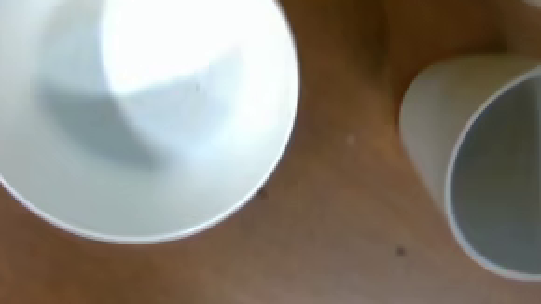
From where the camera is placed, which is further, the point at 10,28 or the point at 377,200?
the point at 377,200

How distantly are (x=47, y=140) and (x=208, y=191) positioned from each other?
74mm

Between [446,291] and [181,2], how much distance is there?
7.56 inches

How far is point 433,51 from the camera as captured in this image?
271 millimetres

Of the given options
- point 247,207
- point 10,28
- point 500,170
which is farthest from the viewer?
point 247,207

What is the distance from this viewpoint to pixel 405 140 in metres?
0.263

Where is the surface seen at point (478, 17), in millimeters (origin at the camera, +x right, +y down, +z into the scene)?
(93, -60, 267)

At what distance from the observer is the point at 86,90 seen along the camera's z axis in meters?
0.259

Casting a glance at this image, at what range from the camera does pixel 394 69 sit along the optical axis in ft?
0.891

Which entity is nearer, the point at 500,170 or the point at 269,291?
the point at 500,170

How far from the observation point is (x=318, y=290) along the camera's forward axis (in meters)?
0.302

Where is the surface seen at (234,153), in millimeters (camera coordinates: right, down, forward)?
(-15, 0, 260)

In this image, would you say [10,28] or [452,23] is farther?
[452,23]

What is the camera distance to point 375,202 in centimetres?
29.1

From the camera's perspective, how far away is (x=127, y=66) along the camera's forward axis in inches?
10.15

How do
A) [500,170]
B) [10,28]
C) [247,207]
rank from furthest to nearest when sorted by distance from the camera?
[247,207] → [500,170] → [10,28]

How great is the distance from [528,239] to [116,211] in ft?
0.523

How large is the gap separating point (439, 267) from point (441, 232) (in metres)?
0.019

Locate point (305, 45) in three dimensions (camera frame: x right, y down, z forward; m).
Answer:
(0.015, -0.047, 0.264)

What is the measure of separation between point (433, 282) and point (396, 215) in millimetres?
43

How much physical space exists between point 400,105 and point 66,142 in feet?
0.491

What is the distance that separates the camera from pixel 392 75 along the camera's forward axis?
0.272m

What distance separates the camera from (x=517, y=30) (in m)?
0.271
